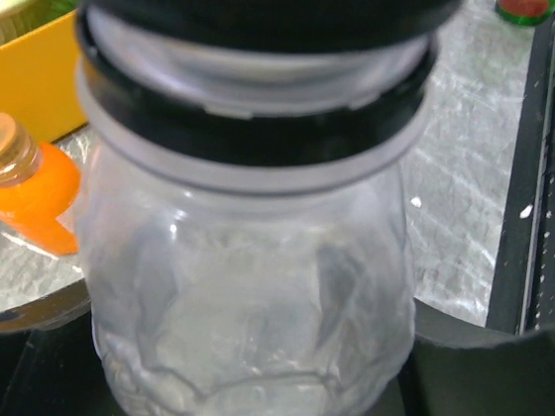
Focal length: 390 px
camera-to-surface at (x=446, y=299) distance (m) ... 0.305
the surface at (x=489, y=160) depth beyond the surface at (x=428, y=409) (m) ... 0.302
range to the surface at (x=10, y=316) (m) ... 0.071
